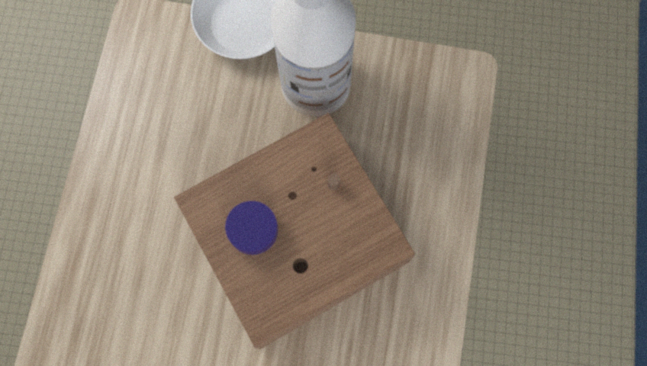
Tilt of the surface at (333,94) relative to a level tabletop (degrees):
90 deg
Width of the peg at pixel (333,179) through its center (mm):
10 mm
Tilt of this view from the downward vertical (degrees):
15 deg
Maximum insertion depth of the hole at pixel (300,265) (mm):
22 mm
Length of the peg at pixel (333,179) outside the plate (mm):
15 mm
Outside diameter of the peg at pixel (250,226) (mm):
40 mm
